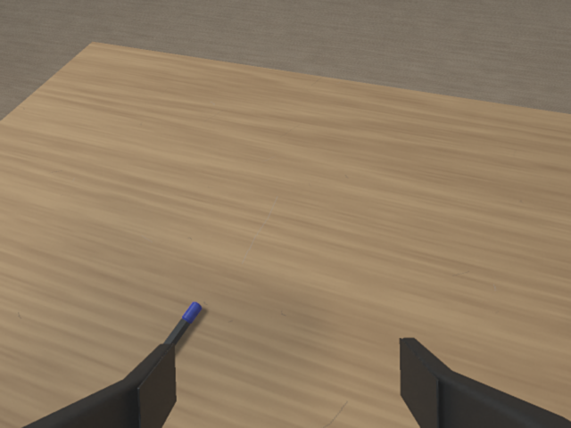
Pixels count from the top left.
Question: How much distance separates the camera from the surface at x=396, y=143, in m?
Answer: The camera sees the surface at x=396, y=143 at a depth of 0.304 metres.

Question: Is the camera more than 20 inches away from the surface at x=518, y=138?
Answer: No

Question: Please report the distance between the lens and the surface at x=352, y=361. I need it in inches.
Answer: The surface at x=352, y=361 sits 8.1 inches from the camera.

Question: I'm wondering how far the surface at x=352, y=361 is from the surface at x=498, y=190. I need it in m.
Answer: The Euclidean distance from the surface at x=498, y=190 to the surface at x=352, y=361 measures 0.167 metres.

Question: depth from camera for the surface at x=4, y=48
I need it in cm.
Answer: Measured from the camera, the surface at x=4, y=48 is 221.5 centimetres away.

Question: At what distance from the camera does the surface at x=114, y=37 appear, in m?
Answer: The surface at x=114, y=37 is at a depth of 2.229 metres.

